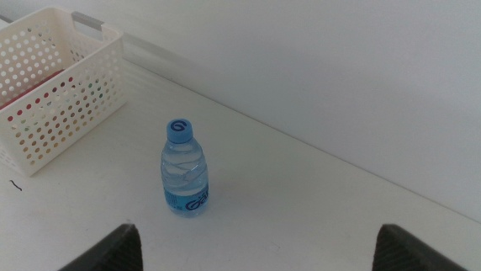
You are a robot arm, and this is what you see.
Explaining to a person looking back at the camera: is the white perforated plastic dustbin located at column 24, row 130 on their left or right relative to the bottle located at column 183, row 165?
(1) left (2) right
Answer:
(2) right
Suppose the bottle located at column 183, row 165 and the white perforated plastic dustbin located at column 24, row 130 trade spots. Would the bottle located at column 183, row 165 then be the one farther left in the image?
(1) yes (2) no
Answer:
(1) yes
